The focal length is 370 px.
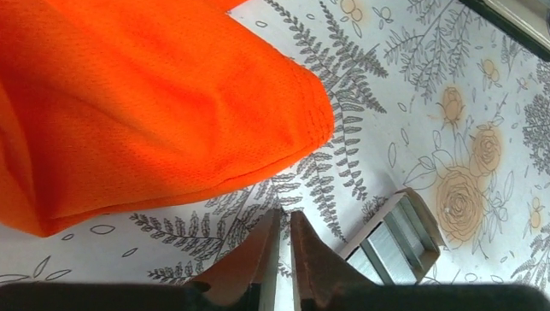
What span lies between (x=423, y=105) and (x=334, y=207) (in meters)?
0.08

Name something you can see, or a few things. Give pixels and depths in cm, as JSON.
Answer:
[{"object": "small open box", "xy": [397, 246], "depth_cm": 17.2}]

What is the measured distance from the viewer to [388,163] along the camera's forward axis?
0.597ft

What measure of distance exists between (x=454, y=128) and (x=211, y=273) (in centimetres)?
17.5

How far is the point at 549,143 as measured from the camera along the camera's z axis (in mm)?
249

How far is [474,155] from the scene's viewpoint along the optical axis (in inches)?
8.34

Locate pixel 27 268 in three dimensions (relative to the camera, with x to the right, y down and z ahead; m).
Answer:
(-0.076, 0.035, 0.115)

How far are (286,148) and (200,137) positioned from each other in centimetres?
3.6

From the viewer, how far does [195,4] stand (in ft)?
0.38

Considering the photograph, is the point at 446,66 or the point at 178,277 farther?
the point at 446,66

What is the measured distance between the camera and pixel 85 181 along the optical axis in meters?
0.11

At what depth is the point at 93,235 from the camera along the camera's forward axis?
0.404 feet

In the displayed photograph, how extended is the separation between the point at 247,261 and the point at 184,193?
4.5cm

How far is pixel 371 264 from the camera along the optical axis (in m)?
0.17

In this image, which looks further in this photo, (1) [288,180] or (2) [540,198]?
(2) [540,198]

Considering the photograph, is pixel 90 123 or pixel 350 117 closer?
pixel 90 123

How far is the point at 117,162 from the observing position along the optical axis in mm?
109

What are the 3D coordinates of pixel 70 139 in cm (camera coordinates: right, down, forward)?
(-5.4, -0.4, 9.9)
